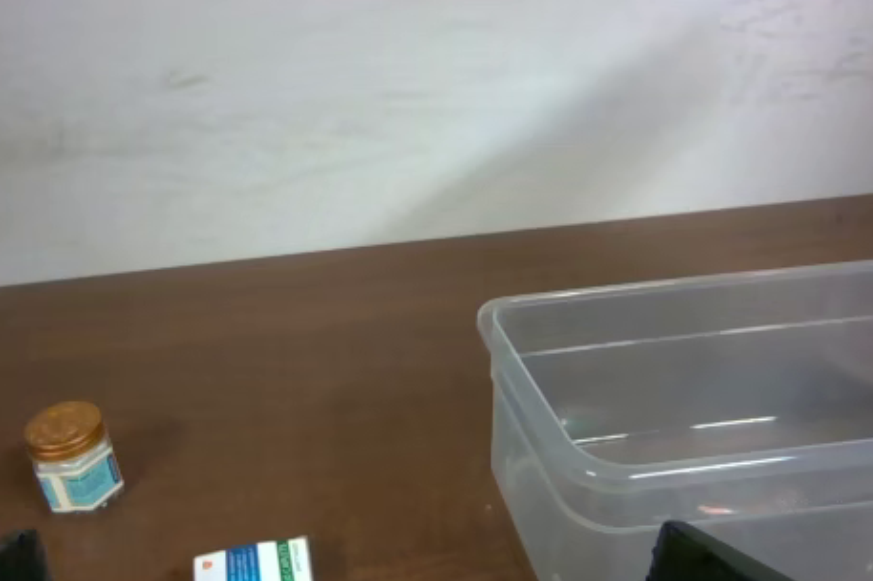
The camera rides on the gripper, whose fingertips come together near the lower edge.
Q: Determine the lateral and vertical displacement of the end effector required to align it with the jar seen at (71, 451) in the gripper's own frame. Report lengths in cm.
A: 14.6 cm to the left / 11.9 cm down
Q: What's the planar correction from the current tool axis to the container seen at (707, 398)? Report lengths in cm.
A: 19.5 cm to the right / 10.7 cm down
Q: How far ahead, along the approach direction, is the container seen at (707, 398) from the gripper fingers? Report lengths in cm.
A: approximately 22.3 cm
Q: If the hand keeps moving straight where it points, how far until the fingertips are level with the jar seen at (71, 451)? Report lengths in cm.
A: approximately 18.8 cm
